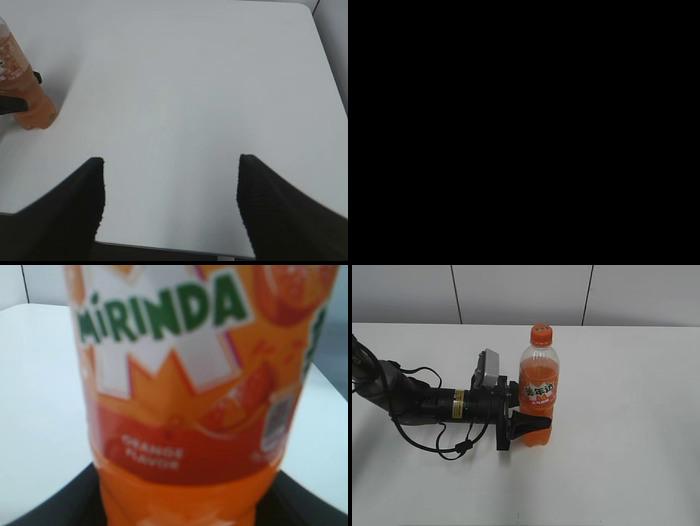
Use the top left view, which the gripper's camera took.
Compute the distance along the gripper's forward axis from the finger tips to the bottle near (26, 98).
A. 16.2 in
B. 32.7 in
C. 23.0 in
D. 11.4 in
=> D
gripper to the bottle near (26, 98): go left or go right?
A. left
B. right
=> A
